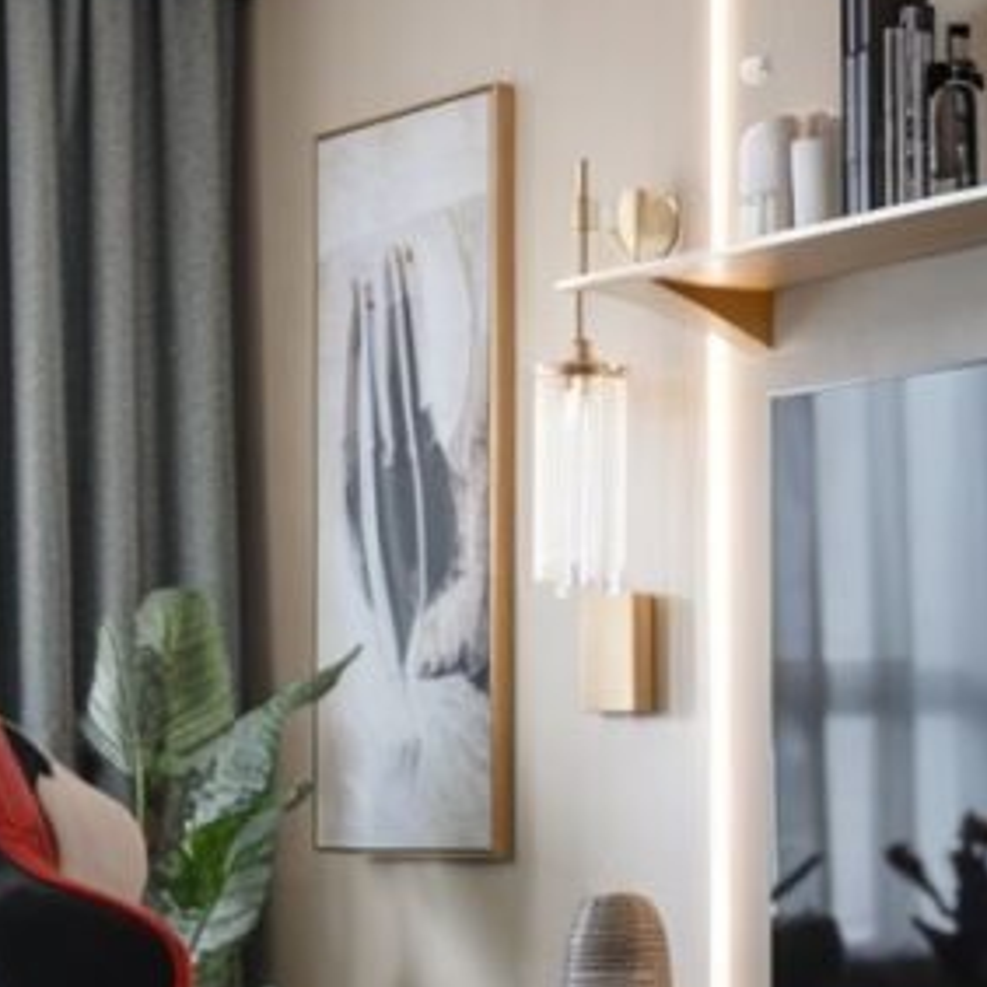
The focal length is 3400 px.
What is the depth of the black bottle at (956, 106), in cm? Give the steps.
Edge pixels: (956, 21), (956, 192)
Real span ≈ 22.2 cm
Span in the image = 192 − 21 = 171 px
Depth = focal length × real span ÷ span in the image = 3400 × 22.2 ÷ 171 = 441.4 cm
